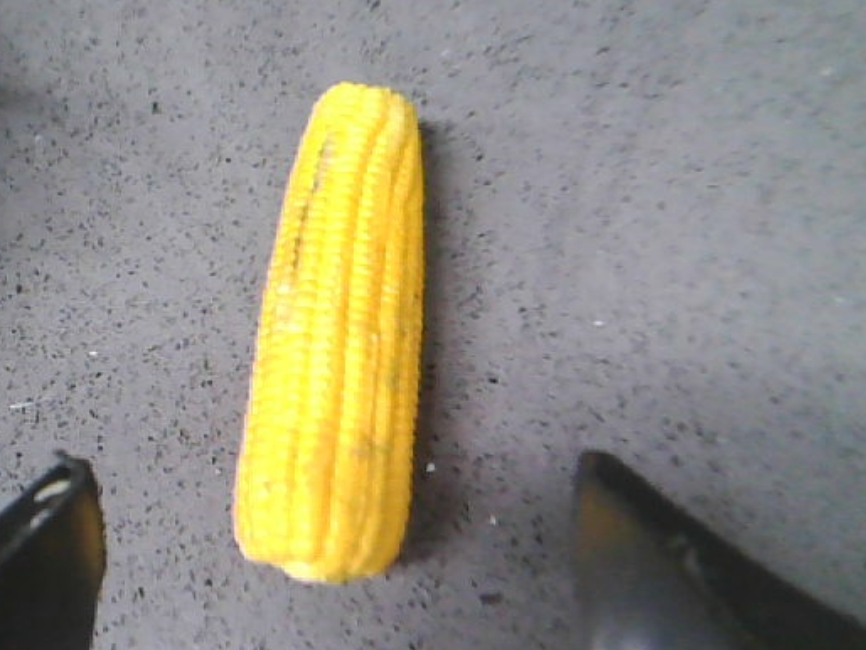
the corn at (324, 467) distance from fingertips: 0.103 metres.
